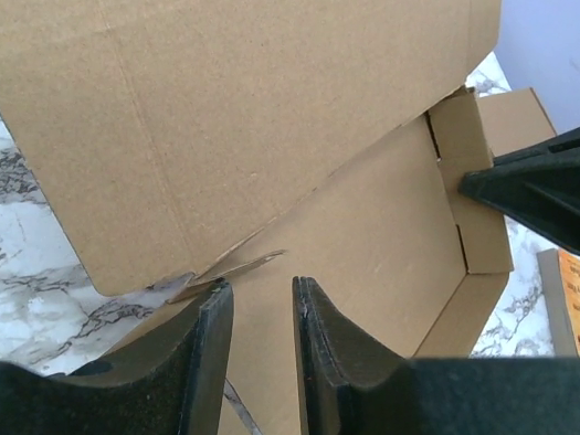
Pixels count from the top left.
**Question:** Given point (461,25) and point (193,425), return the one farther from the camera.
**Answer:** point (461,25)

**Question:** Looking at this photo, what's the depth of point (260,120)?
**Answer:** 14.1 cm

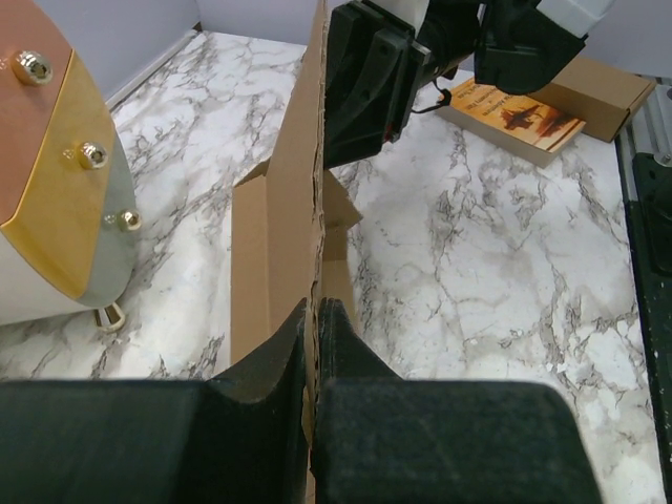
**Question:** Given point (532,426) and point (113,214), return the one farther from the camera.
**Answer:** point (113,214)

**Question:** Looking at this photo, what's the depth of point (286,356)?
**Answer:** 9.1 cm

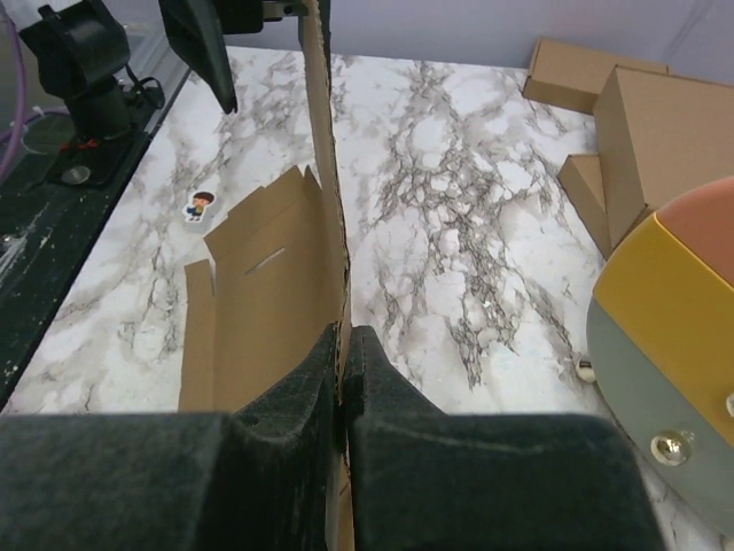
**Question:** Looking at this photo, what's the depth of point (213,105)?
**Answer:** 61.5 cm

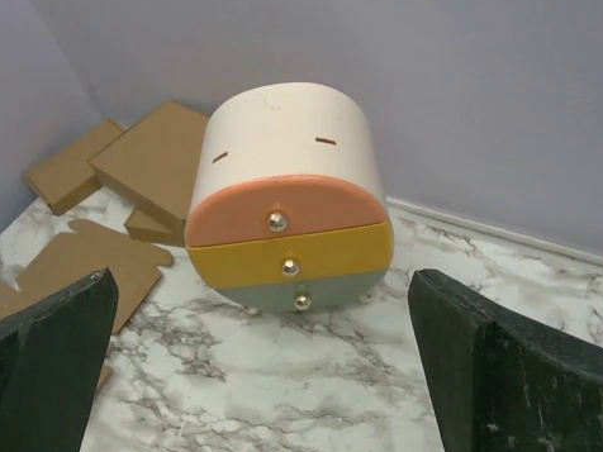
**Question:** Looking at this photo, what's the depth of point (158,41)?
**Answer:** 78.4 cm

